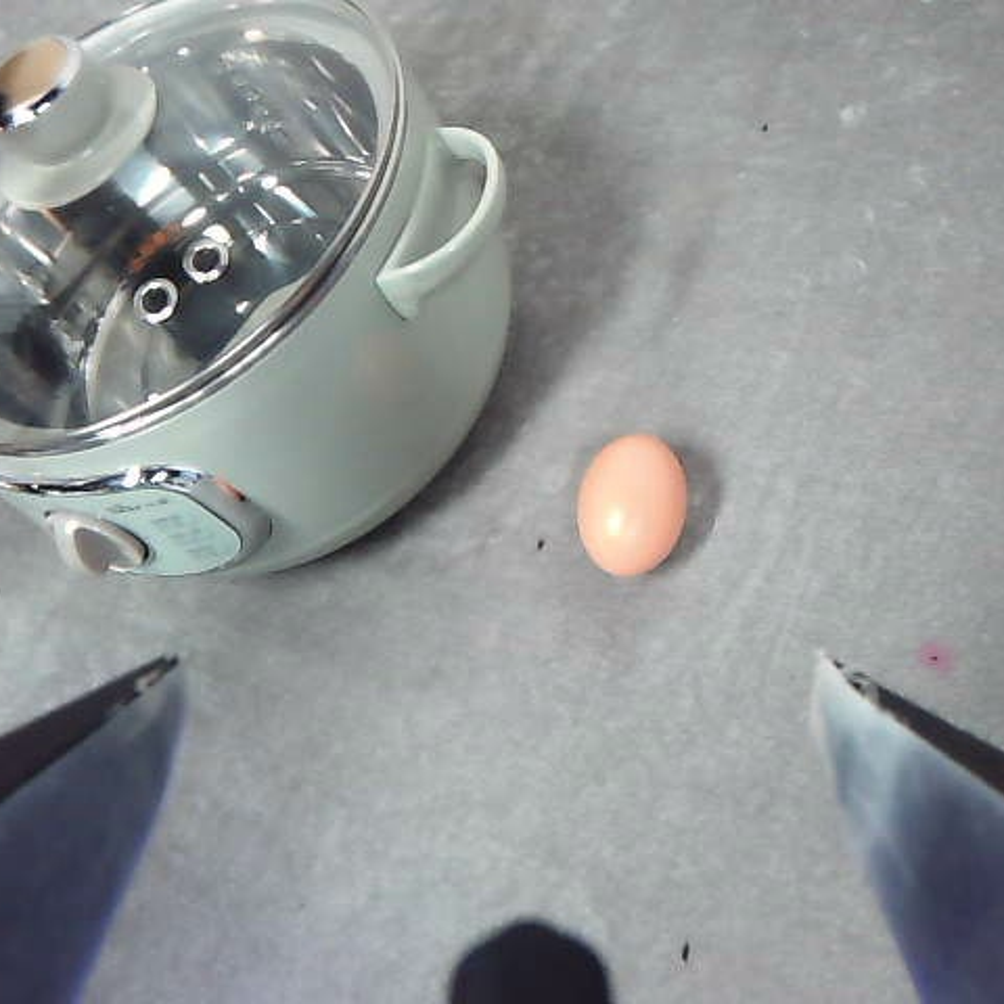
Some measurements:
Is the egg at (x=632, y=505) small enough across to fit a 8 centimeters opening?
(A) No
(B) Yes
B
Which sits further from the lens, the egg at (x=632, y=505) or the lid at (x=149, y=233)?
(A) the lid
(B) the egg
A
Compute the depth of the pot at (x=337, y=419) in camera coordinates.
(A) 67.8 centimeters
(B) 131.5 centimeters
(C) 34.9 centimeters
C
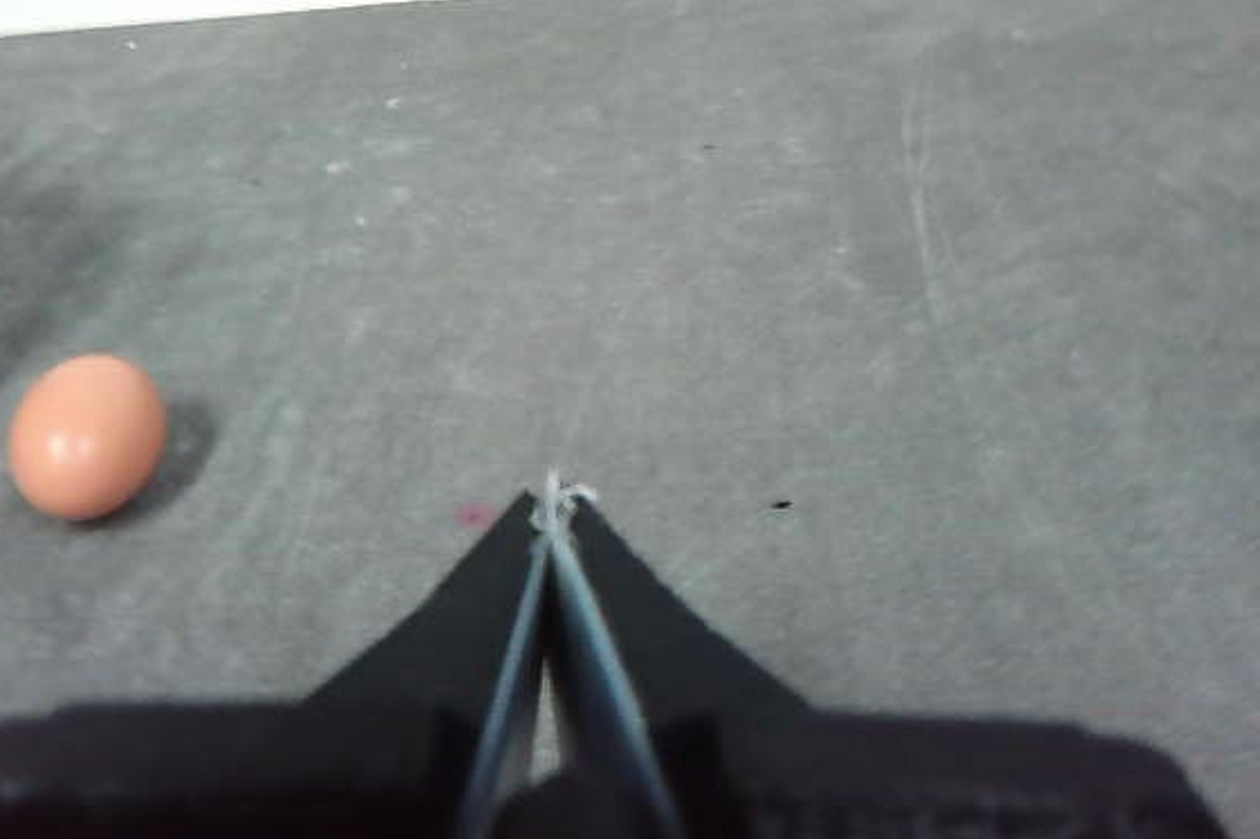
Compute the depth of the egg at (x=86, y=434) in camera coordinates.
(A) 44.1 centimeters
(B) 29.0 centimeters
B
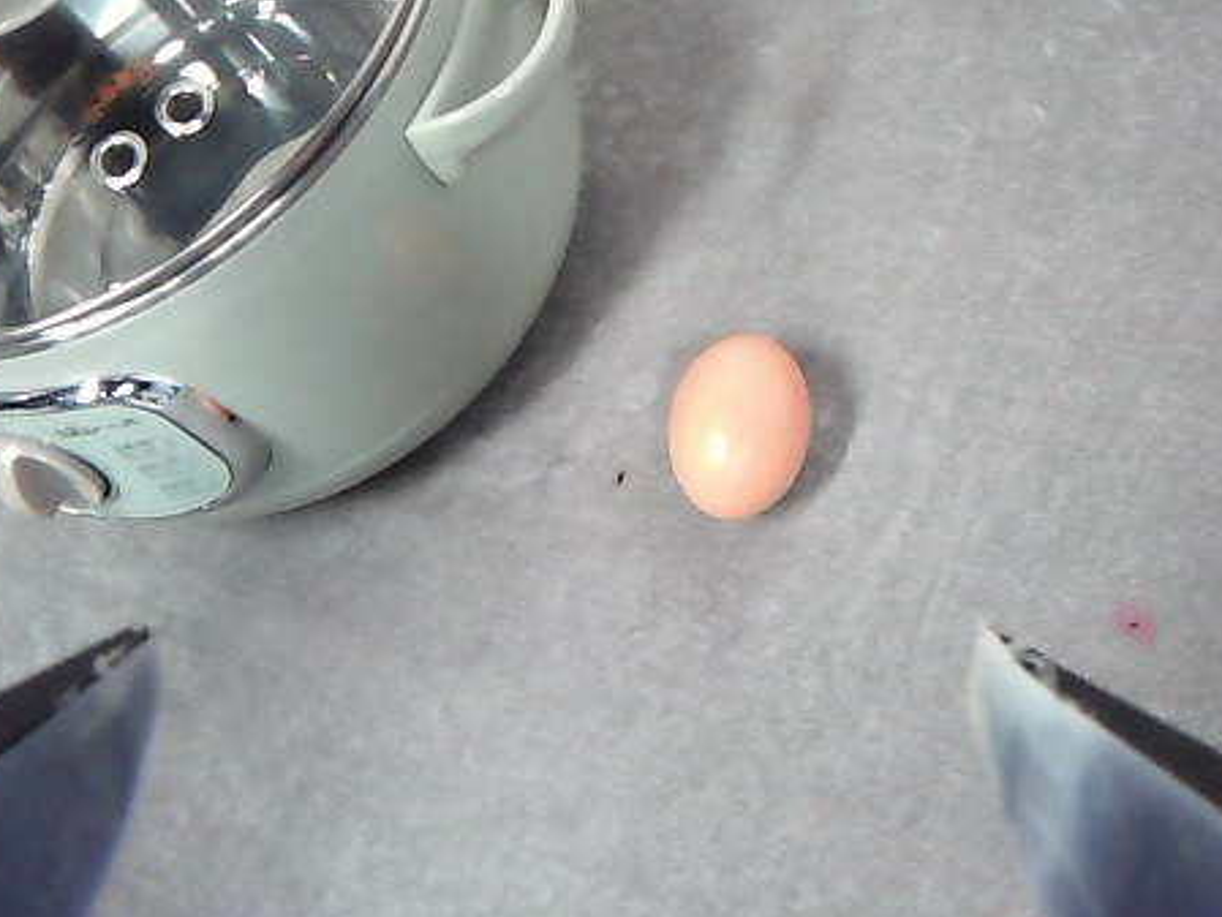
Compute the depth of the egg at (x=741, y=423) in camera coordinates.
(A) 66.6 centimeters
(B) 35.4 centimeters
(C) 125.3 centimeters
B
